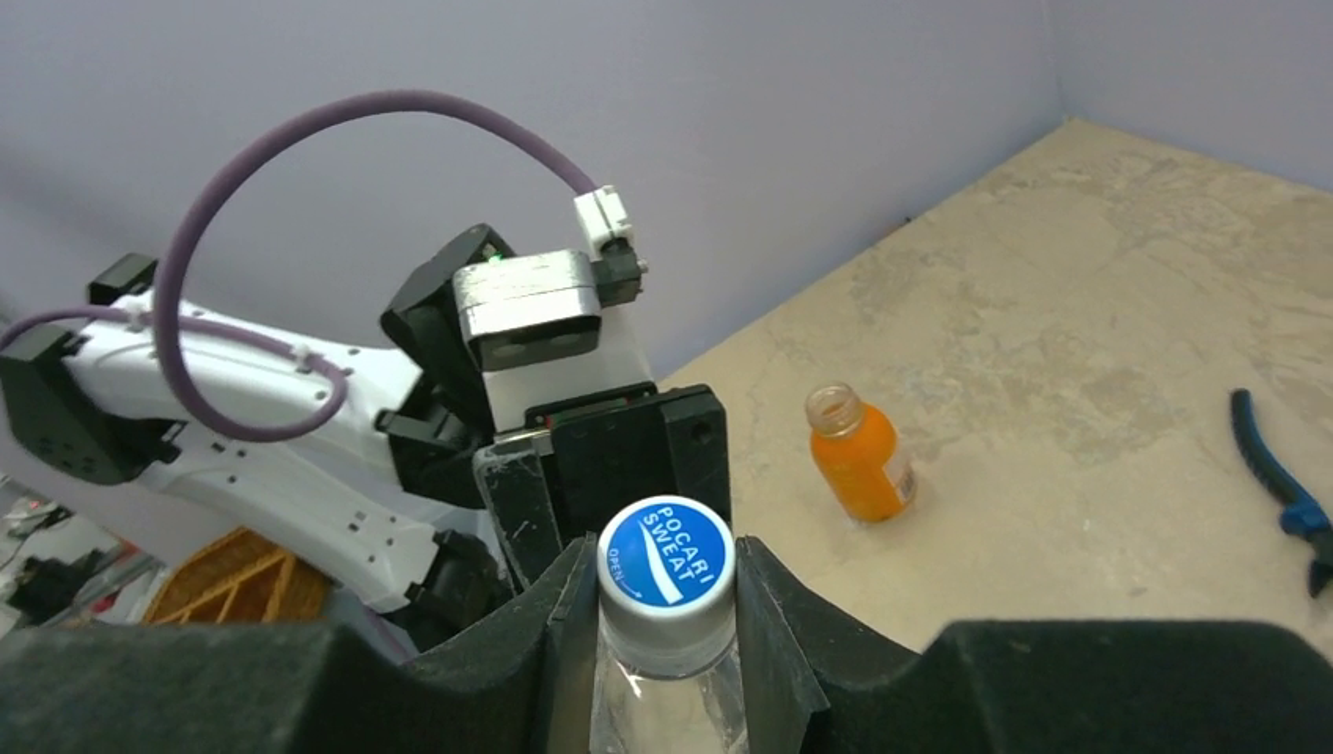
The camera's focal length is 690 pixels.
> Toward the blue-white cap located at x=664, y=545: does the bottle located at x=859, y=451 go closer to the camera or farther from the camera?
closer
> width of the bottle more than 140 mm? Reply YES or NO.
NO.
